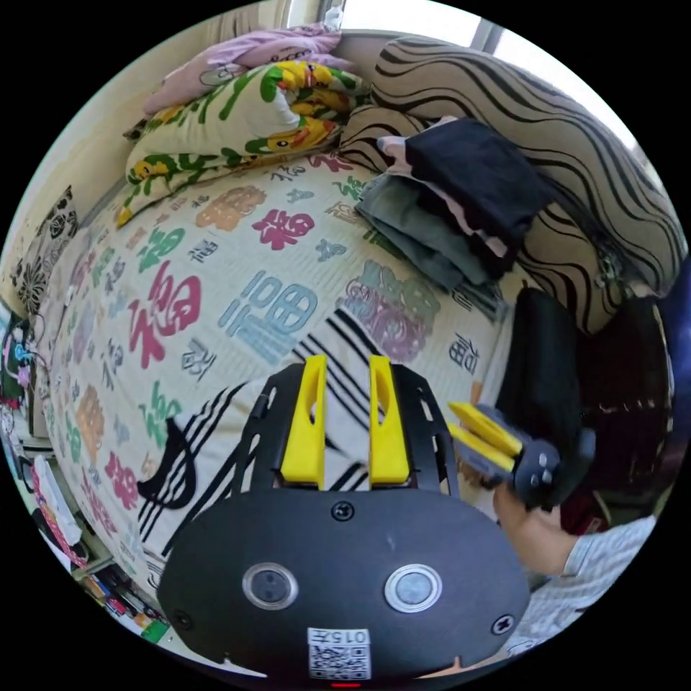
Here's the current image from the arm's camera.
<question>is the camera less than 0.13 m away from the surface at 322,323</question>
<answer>No</answer>
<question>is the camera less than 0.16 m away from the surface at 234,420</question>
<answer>No</answer>
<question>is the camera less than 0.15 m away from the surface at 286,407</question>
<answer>Yes</answer>
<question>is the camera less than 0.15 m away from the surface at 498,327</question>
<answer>No</answer>
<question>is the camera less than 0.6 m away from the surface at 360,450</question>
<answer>Yes</answer>
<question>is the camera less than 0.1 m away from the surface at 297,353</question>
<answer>No</answer>
